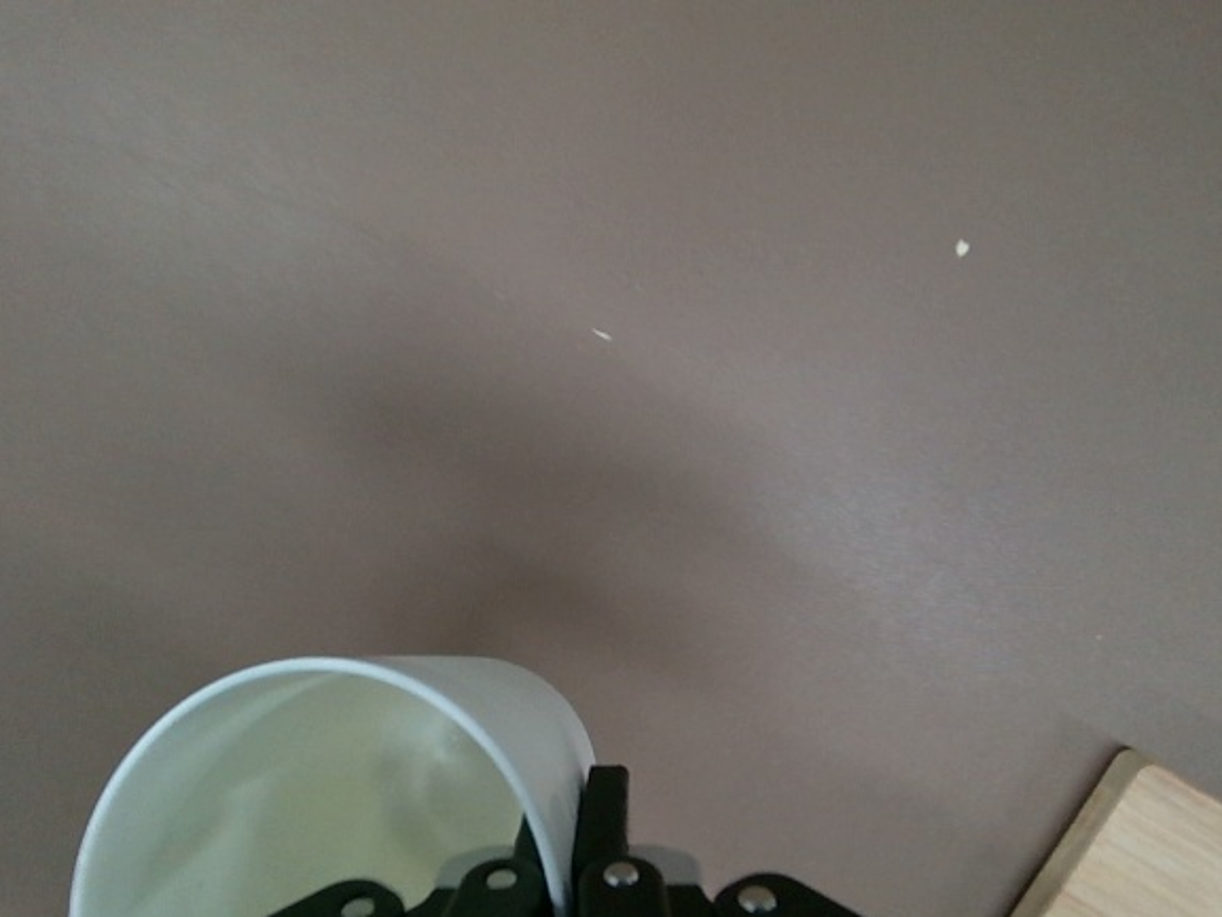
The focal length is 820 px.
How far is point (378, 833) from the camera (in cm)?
19.5
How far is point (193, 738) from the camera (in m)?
0.145
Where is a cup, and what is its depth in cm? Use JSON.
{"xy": [306, 774], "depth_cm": 17.8}
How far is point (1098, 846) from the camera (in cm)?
26.8
